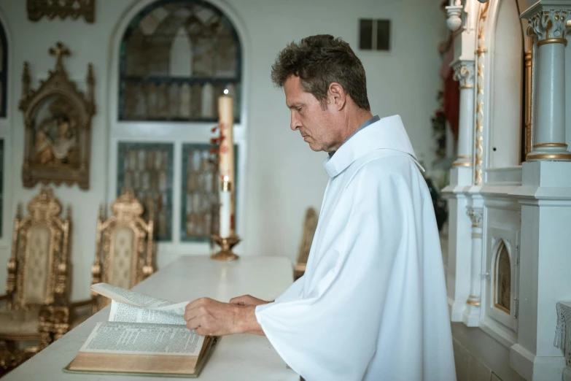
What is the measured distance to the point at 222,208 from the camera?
3.13 m

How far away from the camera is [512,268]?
243cm

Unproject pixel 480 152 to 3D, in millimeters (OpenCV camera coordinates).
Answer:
(1020, -196, 2832)

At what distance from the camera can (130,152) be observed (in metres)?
5.20

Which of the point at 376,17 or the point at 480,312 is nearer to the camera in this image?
the point at 480,312

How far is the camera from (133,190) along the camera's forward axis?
518 cm

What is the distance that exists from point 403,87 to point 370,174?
12.6 feet

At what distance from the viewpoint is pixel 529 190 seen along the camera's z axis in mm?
2084

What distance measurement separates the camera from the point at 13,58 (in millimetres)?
5117

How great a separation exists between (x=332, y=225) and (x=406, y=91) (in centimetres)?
391

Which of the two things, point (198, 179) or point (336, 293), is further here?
point (198, 179)

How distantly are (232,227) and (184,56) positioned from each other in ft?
8.64

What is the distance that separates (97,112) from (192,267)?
2.80 meters

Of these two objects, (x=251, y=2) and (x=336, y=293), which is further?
(x=251, y=2)

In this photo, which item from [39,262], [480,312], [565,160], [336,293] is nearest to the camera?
[336,293]

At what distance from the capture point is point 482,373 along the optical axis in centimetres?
273

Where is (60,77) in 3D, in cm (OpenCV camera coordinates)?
(-208, -104, 500)

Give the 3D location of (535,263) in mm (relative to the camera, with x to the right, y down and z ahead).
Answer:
(952, 279, 2066)

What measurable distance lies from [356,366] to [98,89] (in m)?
4.50

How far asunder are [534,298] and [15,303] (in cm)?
430

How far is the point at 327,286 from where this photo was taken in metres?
1.31

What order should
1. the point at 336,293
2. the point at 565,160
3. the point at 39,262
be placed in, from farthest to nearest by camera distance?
the point at 39,262 → the point at 565,160 → the point at 336,293

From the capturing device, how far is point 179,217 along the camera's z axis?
5.22 meters
